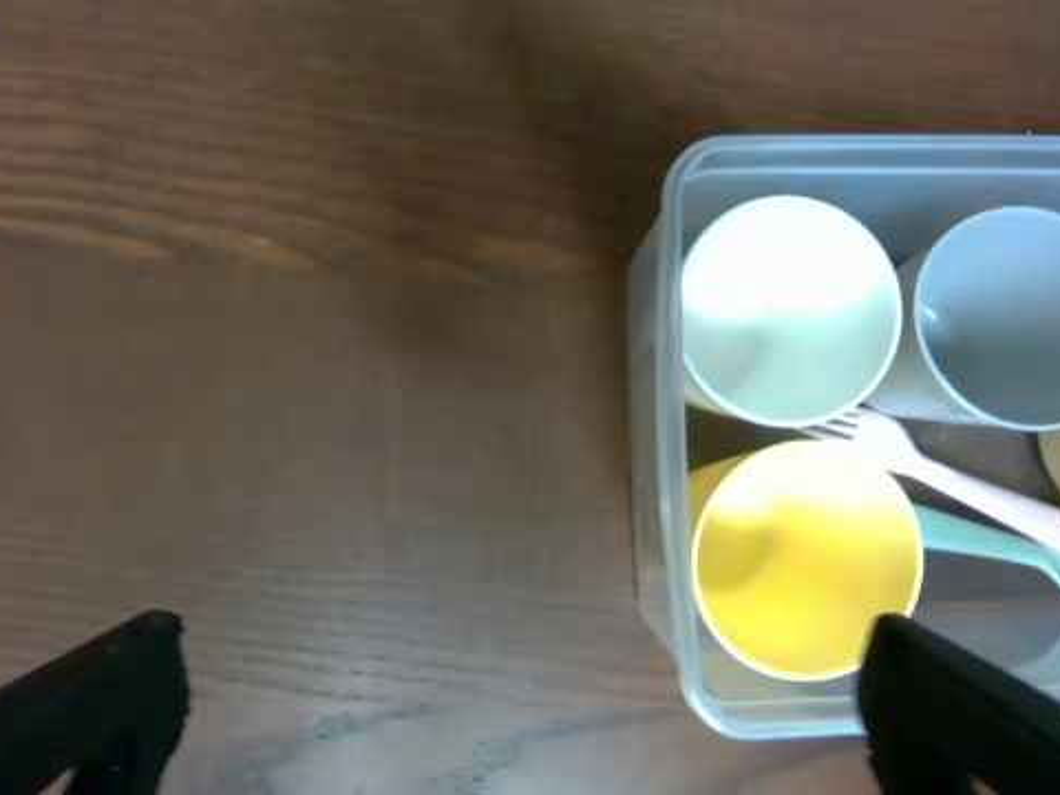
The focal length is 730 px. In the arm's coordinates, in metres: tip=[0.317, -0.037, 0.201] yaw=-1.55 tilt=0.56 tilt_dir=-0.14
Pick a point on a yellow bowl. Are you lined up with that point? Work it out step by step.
Yellow bowl: at (809, 550)
Where the gripper would land: (473, 534)
Gap right in the image ≈ 0.119 m
Gap up in the image ≈ -0.001 m
Image right, in the arm's axes = (cos(yaw), sin(yaw)) = (cos(-1.55), sin(-1.55)) = (0.021, -1.000)
Image up, in the arm's axes = (-sin(yaw), cos(yaw)) = (1.000, 0.021)
Move = gap right · image right + gap up · image up = 0.119 · (0.021, -1.000) + (-0.001) · (1.000, 0.021) = (0.001, -0.119) m
Target = tip + move = (0.317, -0.037) + (0.001, -0.119) = (0.318, -0.156) m
Length of the move = √(0.001² + (-0.119)²) = 0.119 m
Lined up (within 0.02 m)? 0.119 ≥ 0.02, so no
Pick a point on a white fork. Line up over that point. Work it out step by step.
White fork: at (1045, 522)
Where the gripper would land: (473, 534)
Gap right in the image ≈ 0.252 m
Gap up in the image ≈ 0.007 m
Image right, in the arm's axes = (cos(yaw), sin(yaw)) = (cos(-1.55), sin(-1.55)) = (0.021, -1.000)
Image up, in the arm's axes = (-sin(yaw), cos(yaw)) = (1.000, 0.021)
Move = gap right · image right + gap up · image up = 0.252 · (0.021, -1.000) + 0.007 · (1.000, 0.021) = (0.012, -0.252) m
Target = tip + move = (0.317, -0.037) + (0.012, -0.252) = (0.329, -0.289) m
Length of the move = √(0.012² + (-0.252)²) = 0.252 m
Already lined up (within 0.02 m)? 0.252 ≥ 0.02, so no
